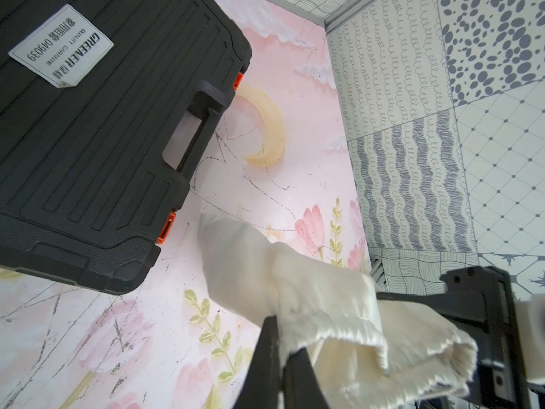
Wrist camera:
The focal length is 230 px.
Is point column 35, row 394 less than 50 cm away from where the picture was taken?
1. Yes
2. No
1
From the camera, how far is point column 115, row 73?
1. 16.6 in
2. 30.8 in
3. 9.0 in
3
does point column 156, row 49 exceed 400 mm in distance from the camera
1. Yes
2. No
2
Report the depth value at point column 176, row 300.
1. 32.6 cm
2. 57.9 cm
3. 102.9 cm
1
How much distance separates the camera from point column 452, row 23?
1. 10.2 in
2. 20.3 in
2
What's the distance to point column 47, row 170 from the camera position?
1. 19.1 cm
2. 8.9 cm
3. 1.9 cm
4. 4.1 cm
1
